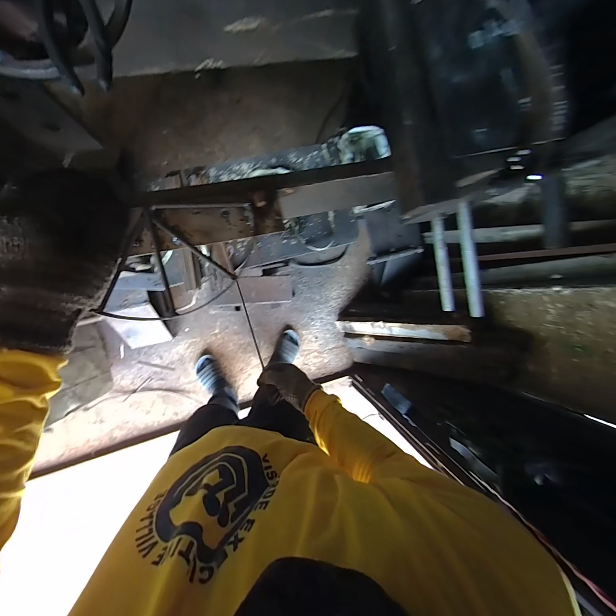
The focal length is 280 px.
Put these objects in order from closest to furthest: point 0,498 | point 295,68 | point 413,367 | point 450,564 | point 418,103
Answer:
point 450,564 → point 0,498 → point 418,103 → point 413,367 → point 295,68

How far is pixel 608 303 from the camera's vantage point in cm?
53.7

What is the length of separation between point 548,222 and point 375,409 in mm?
759

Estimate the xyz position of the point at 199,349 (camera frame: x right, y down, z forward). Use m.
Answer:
(-0.483, 0.182, 1.248)

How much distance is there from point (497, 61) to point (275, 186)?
28.4cm

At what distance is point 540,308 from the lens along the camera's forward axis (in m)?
0.674

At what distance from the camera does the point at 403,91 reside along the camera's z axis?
0.303 meters

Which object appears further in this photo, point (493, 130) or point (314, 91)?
point (314, 91)

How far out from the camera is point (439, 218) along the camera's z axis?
729mm

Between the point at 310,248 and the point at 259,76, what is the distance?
0.831m

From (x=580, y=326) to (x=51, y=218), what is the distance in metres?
0.926

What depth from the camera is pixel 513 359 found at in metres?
0.783

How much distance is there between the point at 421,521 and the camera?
0.657 feet

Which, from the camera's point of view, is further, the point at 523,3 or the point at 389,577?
the point at 523,3

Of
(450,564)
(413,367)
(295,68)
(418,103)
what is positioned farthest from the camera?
(295,68)

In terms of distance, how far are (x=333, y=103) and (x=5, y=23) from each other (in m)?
1.256

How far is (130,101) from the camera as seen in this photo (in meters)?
1.069

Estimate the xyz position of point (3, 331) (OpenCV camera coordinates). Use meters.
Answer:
(-0.243, 0.019, 0.225)

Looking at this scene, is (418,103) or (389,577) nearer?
(389,577)

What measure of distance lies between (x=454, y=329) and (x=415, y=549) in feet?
2.397

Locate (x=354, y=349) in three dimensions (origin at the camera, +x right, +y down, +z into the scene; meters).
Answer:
(0.214, 0.190, 1.304)

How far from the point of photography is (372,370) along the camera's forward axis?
1.211 m

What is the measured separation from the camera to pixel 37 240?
0.753 ft
